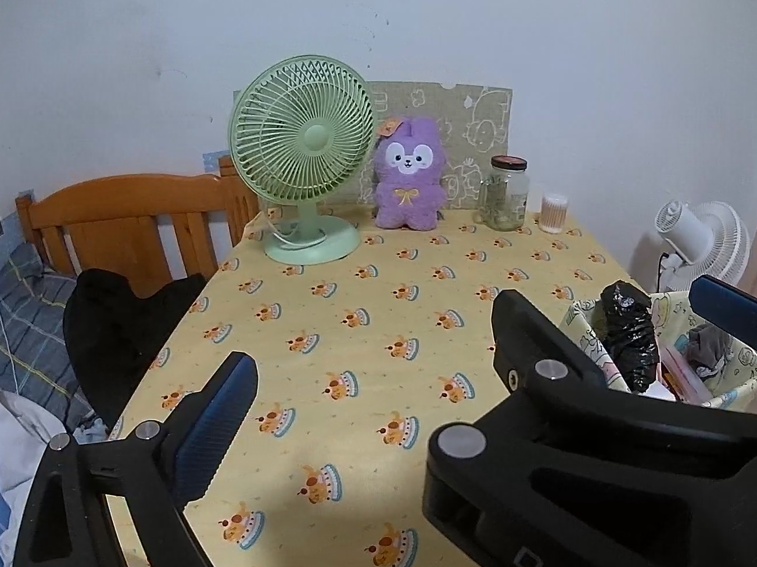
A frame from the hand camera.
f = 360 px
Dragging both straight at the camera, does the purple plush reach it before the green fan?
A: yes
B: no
B

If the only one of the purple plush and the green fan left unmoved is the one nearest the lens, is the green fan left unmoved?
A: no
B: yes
B

